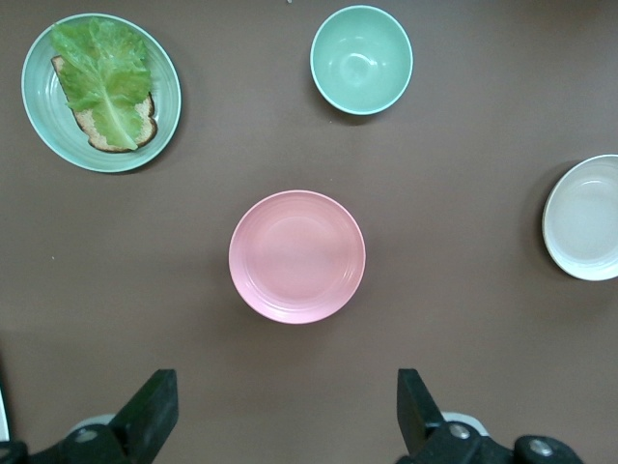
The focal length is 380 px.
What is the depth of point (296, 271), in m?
0.570
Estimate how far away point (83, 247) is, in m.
0.539
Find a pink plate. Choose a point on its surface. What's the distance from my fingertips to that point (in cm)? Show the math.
Where the fingertips would meet: pixel (288, 377), depth ~ 16.4 cm
Pink plate: pixel (296, 246), depth ~ 56.5 cm
Forward = object depth - fingertip depth = 56.5 - 16.4 = 40.1 cm
Right of the fingertips ~ -1.2 cm
Down from the fingertips ~ -4.6 cm
Straight-line distance = sqrt(forward**2 + right**2 + down**2) = sqrt(40.1**2 + (-1.2)**2 + (-4.6)**2) = 40.4 cm
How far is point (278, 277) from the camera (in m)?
0.569
